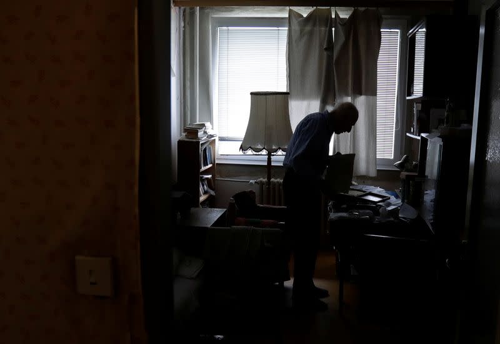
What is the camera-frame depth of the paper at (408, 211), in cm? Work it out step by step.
Edges: (398, 212), (418, 212)
Real size across the view ≈ 12.4 cm
Size in the image = 418 - 398 = 20 px
Focal length ≈ 470 px
Distance from the camera = focal length × real size / size in the image = 470 × 12.4 / 20 = 291.4 cm
